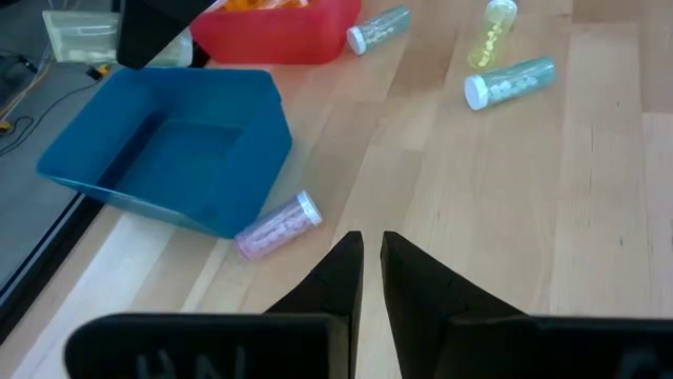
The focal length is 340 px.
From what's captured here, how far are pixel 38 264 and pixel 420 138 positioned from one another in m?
0.342

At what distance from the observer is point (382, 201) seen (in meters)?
0.256

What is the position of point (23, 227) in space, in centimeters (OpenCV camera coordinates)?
(-154.9, 16.9, 165.1)

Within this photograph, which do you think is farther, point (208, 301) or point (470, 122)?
point (470, 122)

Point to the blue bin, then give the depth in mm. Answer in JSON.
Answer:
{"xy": [169, 158], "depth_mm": 337}

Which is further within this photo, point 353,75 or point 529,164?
point 353,75

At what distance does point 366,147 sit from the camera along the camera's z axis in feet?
0.944

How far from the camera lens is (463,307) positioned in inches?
2.45

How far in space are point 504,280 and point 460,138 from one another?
0.115 metres

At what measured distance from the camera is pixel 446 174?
25.4 cm

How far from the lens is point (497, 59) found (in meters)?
0.303

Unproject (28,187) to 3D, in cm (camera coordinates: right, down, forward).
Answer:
(-169.3, -3.0, 183.4)

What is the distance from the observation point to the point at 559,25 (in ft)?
1.000

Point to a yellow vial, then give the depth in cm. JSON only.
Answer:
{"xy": [491, 33], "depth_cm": 32.0}

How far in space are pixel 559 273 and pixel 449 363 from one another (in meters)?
0.181

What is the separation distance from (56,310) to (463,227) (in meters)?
0.328

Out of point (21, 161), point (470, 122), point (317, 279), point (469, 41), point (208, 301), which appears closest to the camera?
point (317, 279)

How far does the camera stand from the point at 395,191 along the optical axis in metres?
0.258

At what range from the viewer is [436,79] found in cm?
30.8

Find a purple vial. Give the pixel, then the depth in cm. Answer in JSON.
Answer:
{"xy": [279, 223], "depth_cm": 24.3}
